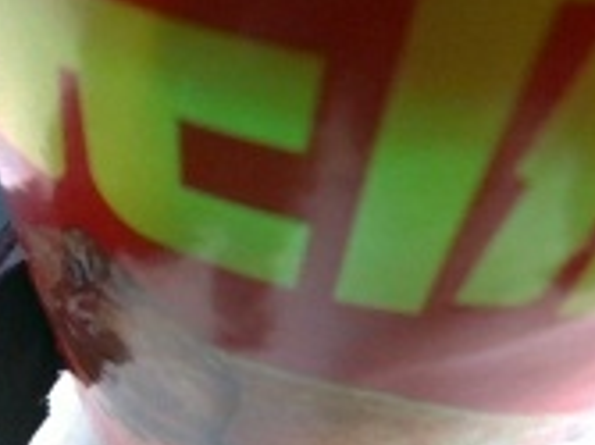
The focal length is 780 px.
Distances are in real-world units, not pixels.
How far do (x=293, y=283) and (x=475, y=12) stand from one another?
0.02m

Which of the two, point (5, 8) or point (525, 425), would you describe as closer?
point (5, 8)

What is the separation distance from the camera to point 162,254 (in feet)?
0.16

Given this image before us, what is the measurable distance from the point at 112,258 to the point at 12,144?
1.0 cm

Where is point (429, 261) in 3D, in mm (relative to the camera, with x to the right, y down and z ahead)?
(8, 2, 45)

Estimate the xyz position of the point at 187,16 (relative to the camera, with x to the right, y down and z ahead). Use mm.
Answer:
(-5, -10, 36)

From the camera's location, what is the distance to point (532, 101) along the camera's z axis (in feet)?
0.12

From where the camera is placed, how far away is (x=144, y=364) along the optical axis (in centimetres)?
6.1

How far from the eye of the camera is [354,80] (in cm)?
3.7

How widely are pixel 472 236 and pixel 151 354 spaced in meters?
0.03

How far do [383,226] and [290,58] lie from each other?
12mm

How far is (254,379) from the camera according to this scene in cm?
5.7

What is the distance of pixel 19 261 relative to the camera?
78mm

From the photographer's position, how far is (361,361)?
5.3 cm

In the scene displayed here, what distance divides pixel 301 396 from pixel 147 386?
0.046 ft

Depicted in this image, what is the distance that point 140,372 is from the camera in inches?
2.47

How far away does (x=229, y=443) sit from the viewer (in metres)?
0.07

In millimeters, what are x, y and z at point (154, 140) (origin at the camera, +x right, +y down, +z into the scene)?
(-8, -5, 43)

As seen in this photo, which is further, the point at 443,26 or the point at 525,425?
the point at 525,425
